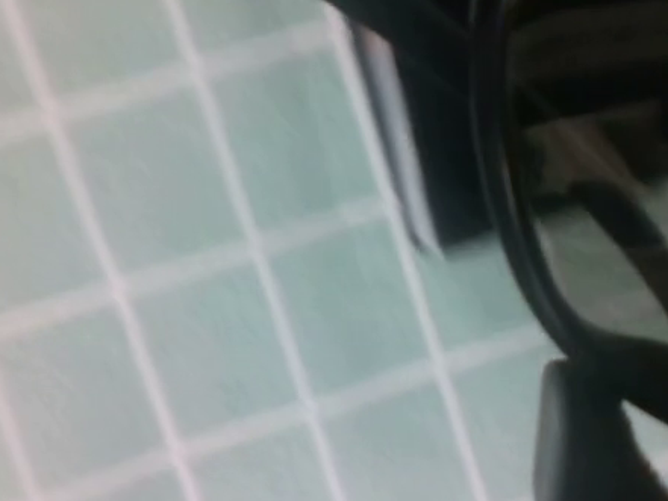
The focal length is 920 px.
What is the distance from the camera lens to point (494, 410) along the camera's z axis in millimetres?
271

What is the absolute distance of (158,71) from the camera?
254 mm

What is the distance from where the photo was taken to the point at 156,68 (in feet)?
0.833

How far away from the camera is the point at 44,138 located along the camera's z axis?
255mm

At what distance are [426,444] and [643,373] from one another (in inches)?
5.78

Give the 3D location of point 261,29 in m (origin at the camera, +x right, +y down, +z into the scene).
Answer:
(-0.020, -0.061, 0.254)

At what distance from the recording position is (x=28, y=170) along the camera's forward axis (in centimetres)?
25.6

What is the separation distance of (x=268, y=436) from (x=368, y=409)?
0.099ft

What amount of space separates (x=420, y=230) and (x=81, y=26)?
0.106 m

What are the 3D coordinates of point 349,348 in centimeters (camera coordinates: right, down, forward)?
(0.4, 2.9, 26.6)

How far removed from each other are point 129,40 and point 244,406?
0.107 m

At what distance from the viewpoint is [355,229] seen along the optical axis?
26.2cm

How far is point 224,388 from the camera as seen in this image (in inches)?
10.46

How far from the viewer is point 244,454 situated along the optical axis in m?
0.268

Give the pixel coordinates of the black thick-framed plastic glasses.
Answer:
(599, 186)
